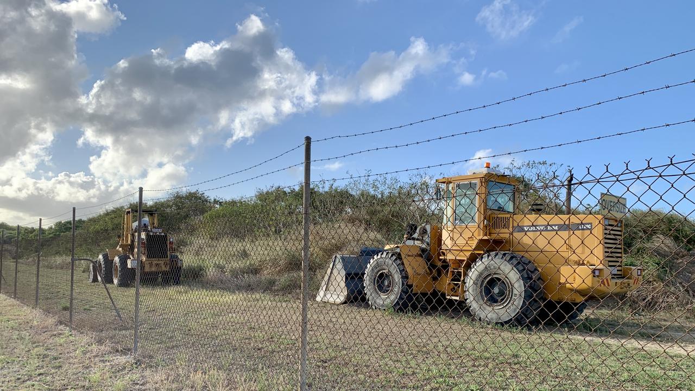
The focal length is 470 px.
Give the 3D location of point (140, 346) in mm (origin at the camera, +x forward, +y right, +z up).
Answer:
(5969, -2614, -1913)

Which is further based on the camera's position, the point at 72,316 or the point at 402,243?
the point at 402,243

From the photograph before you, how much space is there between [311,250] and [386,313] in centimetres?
493

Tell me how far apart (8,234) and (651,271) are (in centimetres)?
2000

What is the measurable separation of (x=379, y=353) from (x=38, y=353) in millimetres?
4340

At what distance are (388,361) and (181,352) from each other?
2480 millimetres

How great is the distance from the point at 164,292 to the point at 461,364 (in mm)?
6394

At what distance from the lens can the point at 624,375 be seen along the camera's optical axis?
16.7 ft

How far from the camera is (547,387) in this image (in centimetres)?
467

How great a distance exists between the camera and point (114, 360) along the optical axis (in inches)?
216

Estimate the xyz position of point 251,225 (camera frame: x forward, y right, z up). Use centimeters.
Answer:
(510, -104, -32)

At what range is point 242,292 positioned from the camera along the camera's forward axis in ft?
30.1

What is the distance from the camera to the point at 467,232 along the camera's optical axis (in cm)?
838

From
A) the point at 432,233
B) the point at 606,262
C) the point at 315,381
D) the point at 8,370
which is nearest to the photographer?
the point at 315,381

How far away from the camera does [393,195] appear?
391 cm

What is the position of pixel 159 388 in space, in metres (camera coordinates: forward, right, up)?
(4.45, -1.77, -1.82)

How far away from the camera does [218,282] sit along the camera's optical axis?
8.41 meters

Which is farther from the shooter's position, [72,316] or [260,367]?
[72,316]

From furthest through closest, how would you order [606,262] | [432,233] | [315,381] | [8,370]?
1. [432,233]
2. [606,262]
3. [8,370]
4. [315,381]

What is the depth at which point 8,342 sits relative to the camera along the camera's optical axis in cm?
677

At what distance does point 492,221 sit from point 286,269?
7.08 m

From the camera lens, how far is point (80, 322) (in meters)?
7.75

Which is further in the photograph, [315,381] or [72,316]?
[72,316]
